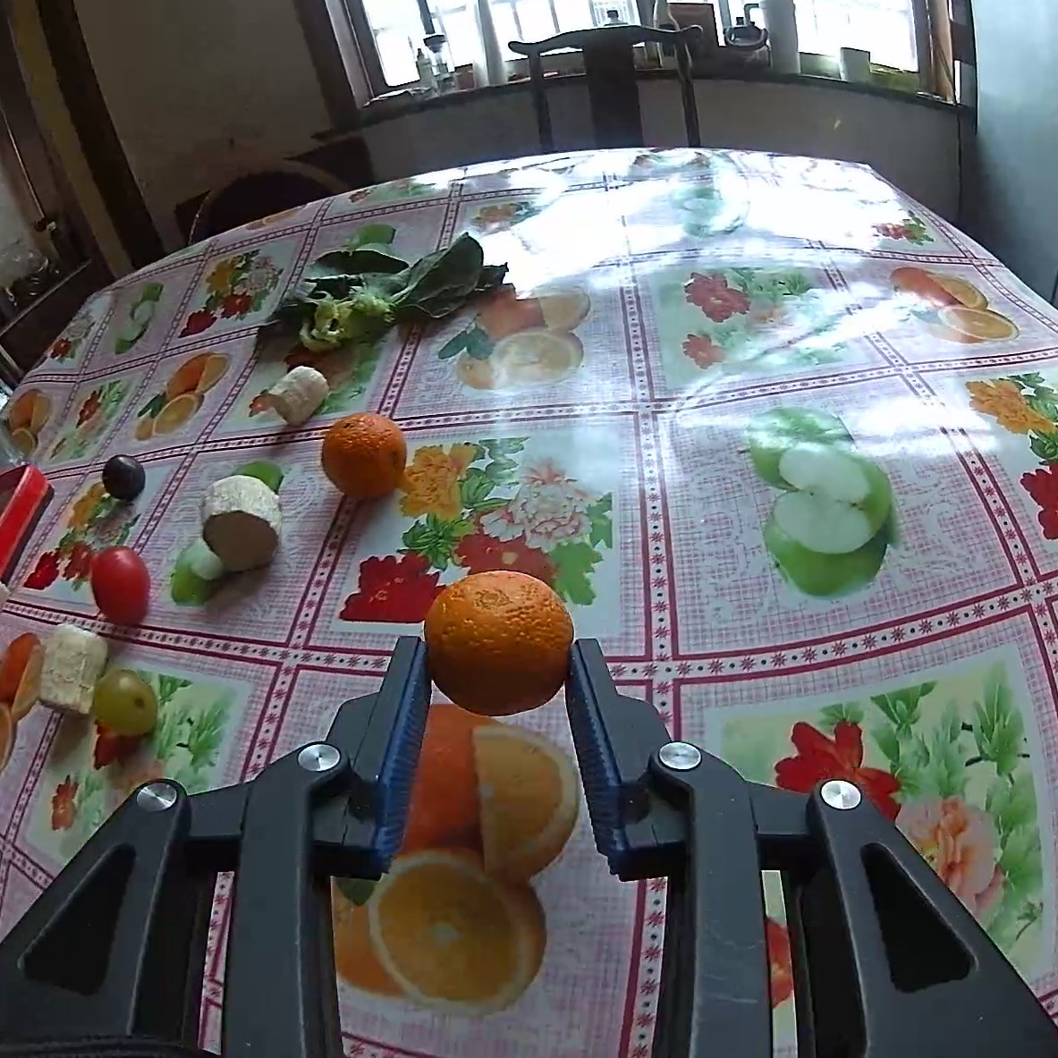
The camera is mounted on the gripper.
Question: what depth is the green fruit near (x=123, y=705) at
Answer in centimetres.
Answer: approximately 15.6 cm

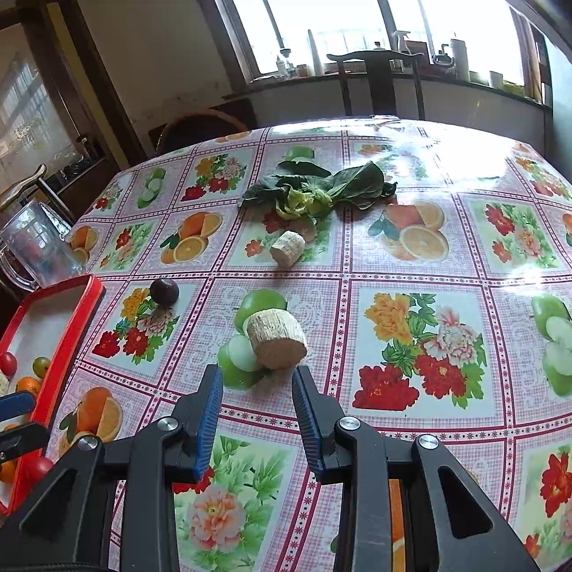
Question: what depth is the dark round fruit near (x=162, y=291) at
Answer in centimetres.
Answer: approximately 24.1 cm

